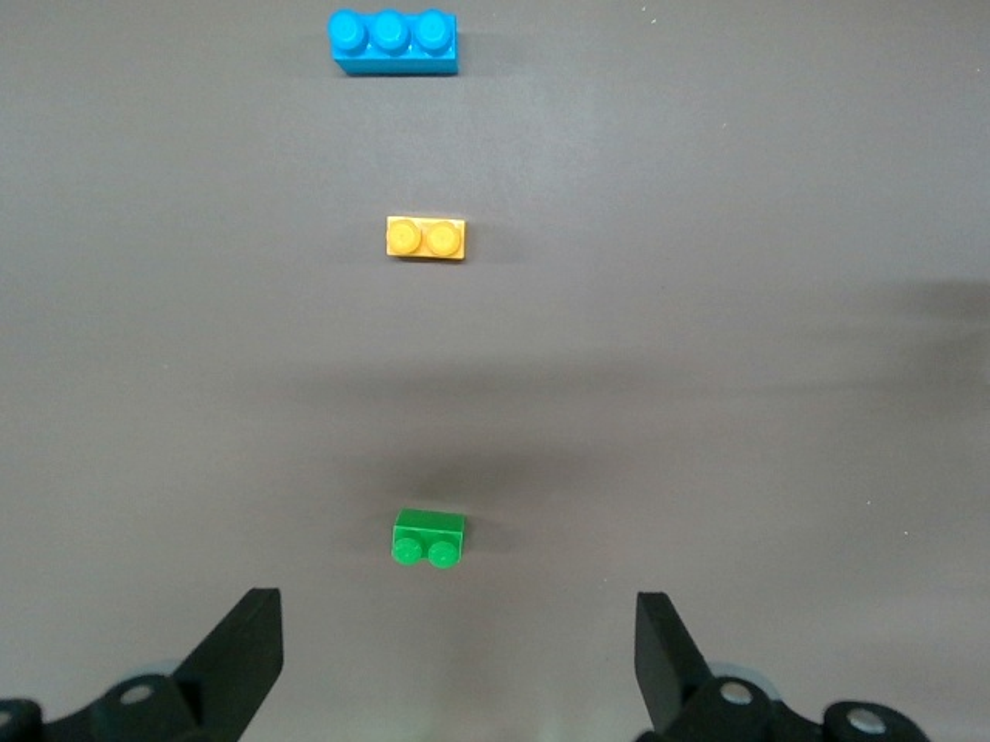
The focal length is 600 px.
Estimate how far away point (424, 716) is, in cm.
62.9
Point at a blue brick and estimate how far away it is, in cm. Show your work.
Location: (390, 42)
Opposite edges: (331, 42), (455, 42)
Apparent size = 455 - 331 = 124 px
Physical size: about 9.1 cm
Distance from the camera = focal length * physical size / apparent size = 600 * 9.1 / 124 = 44.0 cm
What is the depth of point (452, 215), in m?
0.516
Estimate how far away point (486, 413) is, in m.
0.556
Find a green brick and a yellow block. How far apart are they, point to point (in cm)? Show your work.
Green brick: pixel (424, 534), depth: about 53.8 cm
Yellow block: pixel (413, 235), depth: about 47.7 cm
Gap across the image: about 25.4 cm
Depth gap = 53.8 - 47.7 = 6.1 cm
Straight-line distance = sqrt(gap across the image^2 + depth gap^2) = sqrt(25.4^2 + 6.1^2) = 26.1 cm
